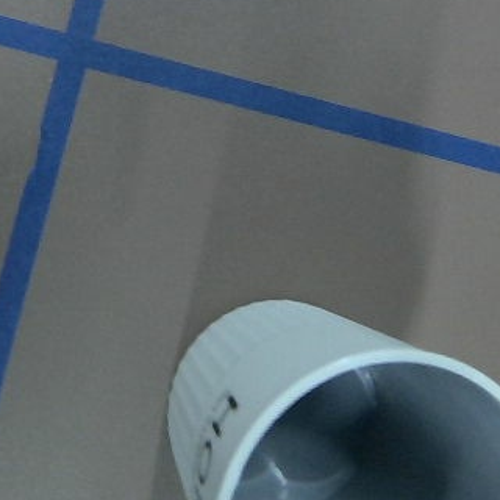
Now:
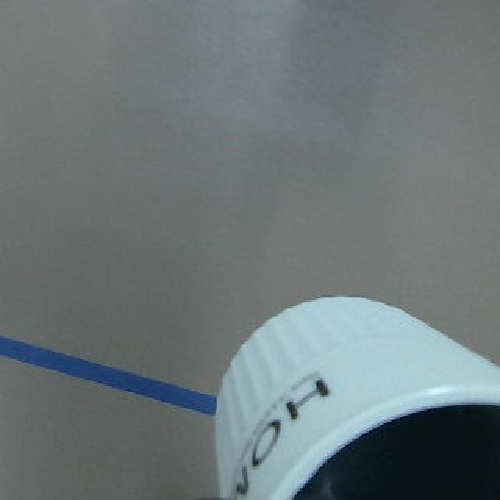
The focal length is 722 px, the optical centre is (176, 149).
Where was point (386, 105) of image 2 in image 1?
out of view
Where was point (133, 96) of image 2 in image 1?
out of view
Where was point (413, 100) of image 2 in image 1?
out of view
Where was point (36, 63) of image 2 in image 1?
out of view
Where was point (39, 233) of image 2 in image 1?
out of view
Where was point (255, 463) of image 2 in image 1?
moved
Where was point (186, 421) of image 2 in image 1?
out of view
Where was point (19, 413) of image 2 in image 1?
out of view
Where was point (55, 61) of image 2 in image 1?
out of view
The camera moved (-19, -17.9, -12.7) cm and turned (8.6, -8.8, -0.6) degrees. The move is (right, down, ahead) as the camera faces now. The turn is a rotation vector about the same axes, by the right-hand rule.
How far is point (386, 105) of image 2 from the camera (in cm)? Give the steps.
In image 1: out of view, so can't triangulate
Estimated depth: about 42.3 cm
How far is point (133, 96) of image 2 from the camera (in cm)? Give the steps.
In image 1: out of view, so can't triangulate
Estimated depth: about 42.6 cm
